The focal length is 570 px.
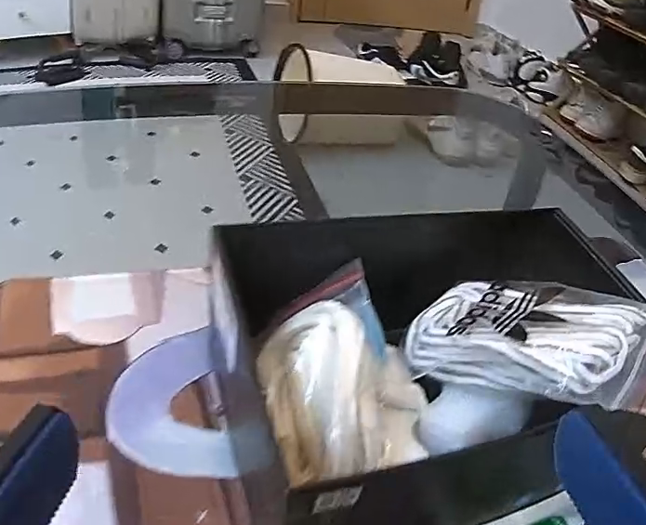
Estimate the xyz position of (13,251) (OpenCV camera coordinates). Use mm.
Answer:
(-187, -6, 310)

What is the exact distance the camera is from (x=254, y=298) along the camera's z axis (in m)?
0.24

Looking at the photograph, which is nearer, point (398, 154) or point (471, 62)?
point (398, 154)

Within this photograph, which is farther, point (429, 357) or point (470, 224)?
point (470, 224)

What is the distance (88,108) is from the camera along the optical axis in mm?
492

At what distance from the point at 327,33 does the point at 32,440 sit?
2359mm

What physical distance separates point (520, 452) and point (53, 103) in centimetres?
49.3

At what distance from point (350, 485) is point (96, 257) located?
0.773 feet

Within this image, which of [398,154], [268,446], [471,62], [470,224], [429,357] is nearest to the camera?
[268,446]

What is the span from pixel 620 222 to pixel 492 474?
0.35 m

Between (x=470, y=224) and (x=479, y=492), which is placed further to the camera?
(x=470, y=224)

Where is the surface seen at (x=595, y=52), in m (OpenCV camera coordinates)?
(0.905, -0.688, 1.649)

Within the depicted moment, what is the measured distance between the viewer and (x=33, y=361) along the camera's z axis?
0.787 feet

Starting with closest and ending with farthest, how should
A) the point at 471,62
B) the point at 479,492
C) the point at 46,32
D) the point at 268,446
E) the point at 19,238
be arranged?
the point at 268,446 → the point at 479,492 → the point at 19,238 → the point at 46,32 → the point at 471,62

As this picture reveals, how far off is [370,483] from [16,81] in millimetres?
1779

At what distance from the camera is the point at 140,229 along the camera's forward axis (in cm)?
34.9

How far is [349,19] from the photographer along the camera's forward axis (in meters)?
2.39

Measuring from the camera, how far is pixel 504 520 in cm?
20.4

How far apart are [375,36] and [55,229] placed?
221.0 centimetres

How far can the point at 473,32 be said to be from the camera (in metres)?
2.56

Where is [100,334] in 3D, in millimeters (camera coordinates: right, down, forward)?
(-108, 36, 262)

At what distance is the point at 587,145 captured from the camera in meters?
1.71

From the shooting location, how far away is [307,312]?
0.742 ft
